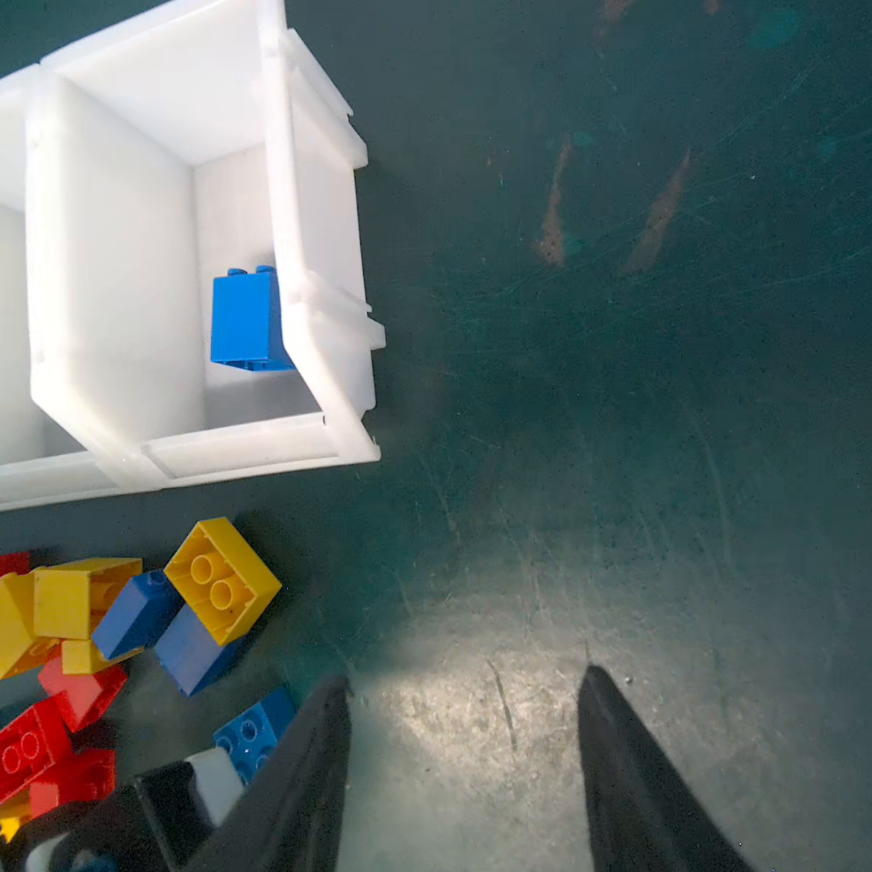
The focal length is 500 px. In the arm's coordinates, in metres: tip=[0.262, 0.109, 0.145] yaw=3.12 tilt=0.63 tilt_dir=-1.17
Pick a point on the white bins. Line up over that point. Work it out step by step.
White bins: pixel (238, 453)
Going straight down, the gripper lands at: (533, 570)
Gap right in the image ≈ -0.126 m
Gap up in the image ≈ 0.049 m
Image right, in the arm's axes = (cos(yaw), sin(yaw)) = (cos(3.12), sin(3.12)) = (-1.000, 0.022)
Image up, in the arm's axes = (-sin(yaw), cos(yaw)) = (-0.022, -1.000)
Move = gap right × image right + gap up × image up = -0.126 × (-1.000, 0.022) + 0.049 × (-0.022, -1.000) = (0.125, -0.052) m
Target = tip + move = (0.262, 0.109) + (0.125, -0.052) = (0.387, 0.057) m
Distance to move = √(0.125² + (-0.052)²) = 0.135 m
Lined up already (within 0.02 m)? 0.135 ≥ 0.02, so no
